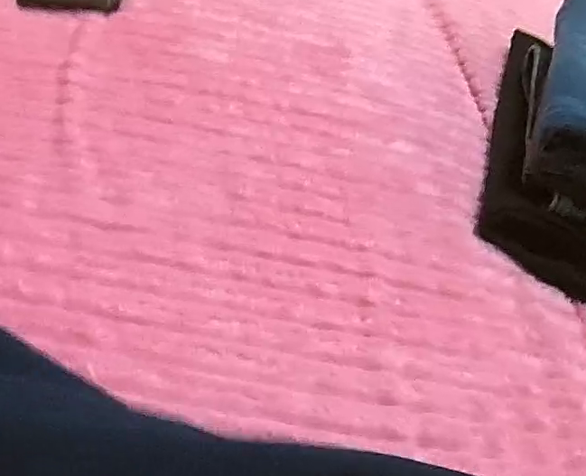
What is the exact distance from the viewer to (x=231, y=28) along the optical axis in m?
0.445

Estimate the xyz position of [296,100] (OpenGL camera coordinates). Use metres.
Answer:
(0.004, 0.083, -0.405)

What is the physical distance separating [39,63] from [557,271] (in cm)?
31.3

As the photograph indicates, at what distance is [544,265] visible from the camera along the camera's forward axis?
36.5cm

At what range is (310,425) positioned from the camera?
26.5cm

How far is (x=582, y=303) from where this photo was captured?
0.362 metres

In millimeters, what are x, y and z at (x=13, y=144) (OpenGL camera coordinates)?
(-137, 51, -319)

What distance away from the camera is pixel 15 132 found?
0.326m

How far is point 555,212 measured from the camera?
367 mm

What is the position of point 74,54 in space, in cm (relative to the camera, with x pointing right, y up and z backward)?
(-12.4, 11.4, -38.1)

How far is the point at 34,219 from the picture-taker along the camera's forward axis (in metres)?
0.294

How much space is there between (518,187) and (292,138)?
5.27 inches

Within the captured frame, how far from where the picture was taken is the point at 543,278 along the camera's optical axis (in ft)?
1.197

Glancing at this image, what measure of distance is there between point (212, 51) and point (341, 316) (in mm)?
202

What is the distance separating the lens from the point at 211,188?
33.6 centimetres
